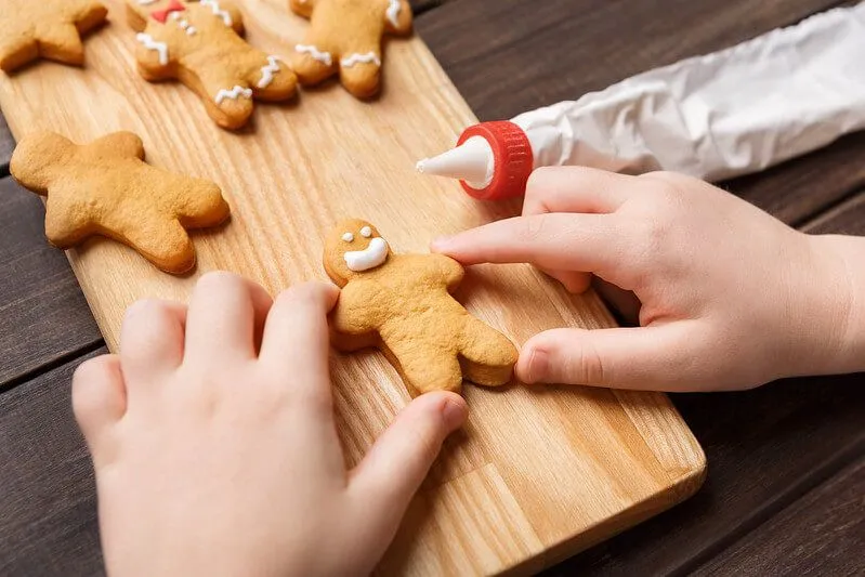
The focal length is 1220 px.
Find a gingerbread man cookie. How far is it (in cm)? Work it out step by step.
Location: (116, 197)
Edges: (12, 158), (213, 225)
Apparent size = √((213 − 12)² + (225 − 158)²) = 212 px
Actual size ≈ 6.6 cm
Distance from the camera = focal length × actual size / apparent size = 1220 × 6.6 / 212 = 38.0 cm
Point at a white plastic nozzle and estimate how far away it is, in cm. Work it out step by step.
Location: (463, 162)
Edges: (416, 167), (494, 160)
Apparent size = √((494 − 416)² + (167 − 160)²) = 78 px
Actual size ≈ 2.5 cm
Distance from the camera = focal length × actual size / apparent size = 1220 × 2.5 / 78 = 39.1 cm
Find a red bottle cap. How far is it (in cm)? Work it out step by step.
Location: (503, 159)
Edges: (500, 120), (505, 198)
Apparent size = √((505 − 500)² + (198 − 120)²) = 78 px
Actual size ≈ 2.5 cm
Distance from the camera = focal length × actual size / apparent size = 1220 × 2.5 / 78 = 39.1 cm
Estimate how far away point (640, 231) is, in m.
0.36
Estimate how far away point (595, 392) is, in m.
0.37
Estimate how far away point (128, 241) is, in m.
0.38
